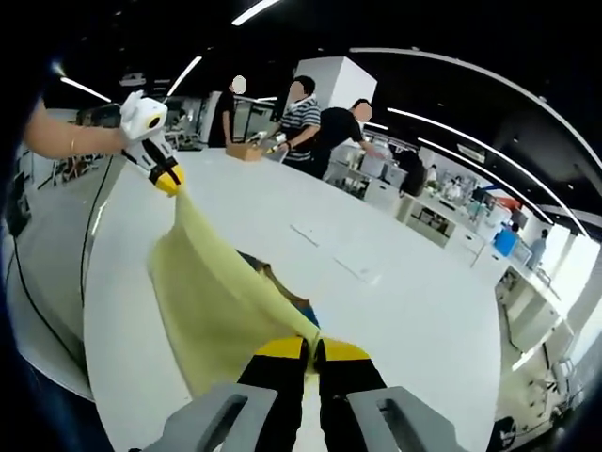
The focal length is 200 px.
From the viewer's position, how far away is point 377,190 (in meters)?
2.250

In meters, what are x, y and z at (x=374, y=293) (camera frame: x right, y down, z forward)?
(0.147, 0.113, 0.419)

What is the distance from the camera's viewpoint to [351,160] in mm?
2590

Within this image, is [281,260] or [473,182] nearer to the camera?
[281,260]

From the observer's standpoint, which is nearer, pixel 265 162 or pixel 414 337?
pixel 414 337

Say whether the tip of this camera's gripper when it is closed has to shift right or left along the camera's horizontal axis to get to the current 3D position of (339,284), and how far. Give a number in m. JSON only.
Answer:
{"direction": "right", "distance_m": 0.053}

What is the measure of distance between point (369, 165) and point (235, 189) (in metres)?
2.081

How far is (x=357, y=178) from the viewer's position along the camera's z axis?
2822 millimetres

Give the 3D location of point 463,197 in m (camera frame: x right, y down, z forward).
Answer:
(4.032, -1.185, 3.977)

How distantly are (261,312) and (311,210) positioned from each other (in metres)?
0.639

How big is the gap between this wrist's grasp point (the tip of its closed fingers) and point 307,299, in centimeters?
22.6

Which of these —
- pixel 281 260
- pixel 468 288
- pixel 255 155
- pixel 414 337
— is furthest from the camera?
pixel 255 155

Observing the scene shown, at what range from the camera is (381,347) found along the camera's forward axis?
29.1 centimetres

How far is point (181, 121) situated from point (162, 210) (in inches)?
220.36

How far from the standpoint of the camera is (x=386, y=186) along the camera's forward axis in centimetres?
217.3

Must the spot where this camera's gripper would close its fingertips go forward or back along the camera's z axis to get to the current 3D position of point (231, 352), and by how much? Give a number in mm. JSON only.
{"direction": "forward", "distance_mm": 40}

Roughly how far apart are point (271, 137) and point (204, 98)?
4.585 m

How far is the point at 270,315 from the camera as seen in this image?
0.413ft

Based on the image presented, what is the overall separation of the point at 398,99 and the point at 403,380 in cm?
536.7

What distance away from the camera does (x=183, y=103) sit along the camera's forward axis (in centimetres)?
362.8

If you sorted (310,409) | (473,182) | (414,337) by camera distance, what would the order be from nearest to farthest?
(310,409) < (414,337) < (473,182)

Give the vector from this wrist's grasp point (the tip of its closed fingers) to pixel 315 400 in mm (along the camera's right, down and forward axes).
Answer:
(-3, 143, 65)

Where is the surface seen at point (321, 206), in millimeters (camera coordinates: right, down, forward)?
(49, -146, 801)

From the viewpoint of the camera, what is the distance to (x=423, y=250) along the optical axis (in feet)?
2.309

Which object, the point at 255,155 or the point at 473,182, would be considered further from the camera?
the point at 473,182

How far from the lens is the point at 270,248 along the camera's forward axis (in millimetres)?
469

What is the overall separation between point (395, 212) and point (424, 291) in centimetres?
199.7
